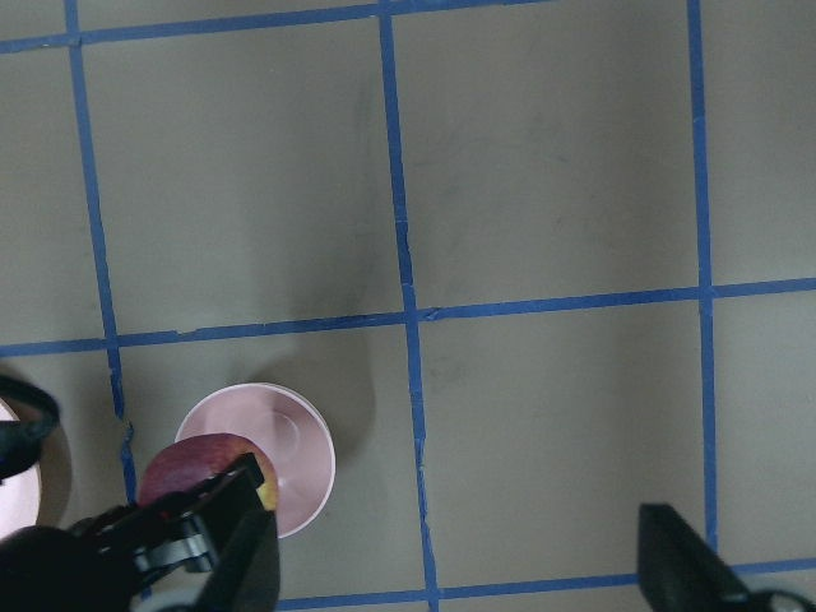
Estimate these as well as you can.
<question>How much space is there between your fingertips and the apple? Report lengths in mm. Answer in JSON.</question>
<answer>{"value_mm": 270}</answer>
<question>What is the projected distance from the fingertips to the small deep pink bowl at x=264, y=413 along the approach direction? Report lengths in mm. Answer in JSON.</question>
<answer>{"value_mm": 319}</answer>
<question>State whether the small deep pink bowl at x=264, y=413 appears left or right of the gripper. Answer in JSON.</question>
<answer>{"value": "left"}</answer>
